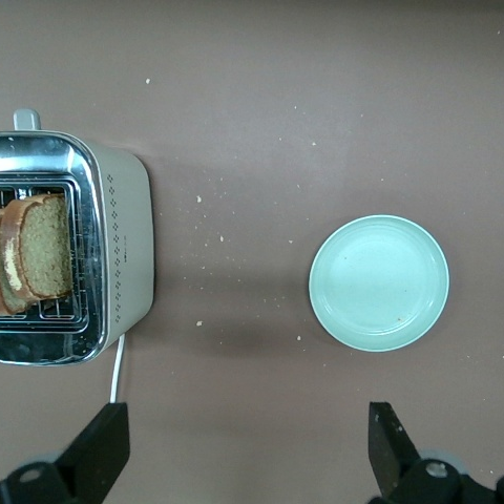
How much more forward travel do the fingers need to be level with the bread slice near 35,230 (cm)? Something like 23.3 cm.
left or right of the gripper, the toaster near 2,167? Pretty sure it's left.
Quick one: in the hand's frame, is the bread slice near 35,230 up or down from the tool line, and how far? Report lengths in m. It's 0.067 m up in the gripper's frame.
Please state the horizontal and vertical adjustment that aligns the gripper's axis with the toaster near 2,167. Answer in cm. You'd move 26.5 cm left and 13.0 cm up.
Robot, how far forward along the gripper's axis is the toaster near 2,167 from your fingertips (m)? 0.254 m from the fingertips.
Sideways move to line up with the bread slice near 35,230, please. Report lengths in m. Close to 0.222 m left.
